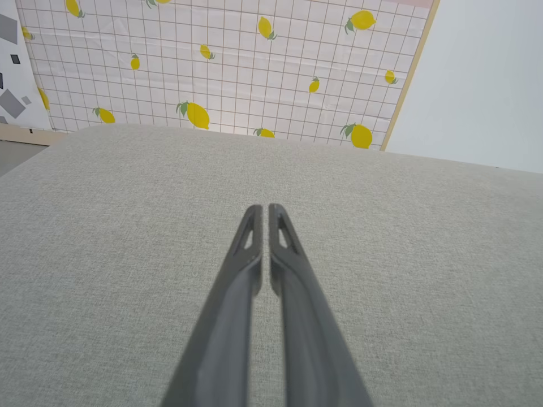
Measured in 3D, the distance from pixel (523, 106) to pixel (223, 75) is 1168 millimeters.
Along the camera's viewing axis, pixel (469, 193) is 398 millimeters out.
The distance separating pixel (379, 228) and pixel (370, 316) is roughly 111 millimeters.
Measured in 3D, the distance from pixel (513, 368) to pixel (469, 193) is 254 millimeters.
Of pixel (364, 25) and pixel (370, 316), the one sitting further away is pixel (364, 25).
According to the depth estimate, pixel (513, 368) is 208 millimeters from the camera.
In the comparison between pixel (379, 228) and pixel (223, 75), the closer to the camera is pixel (379, 228).
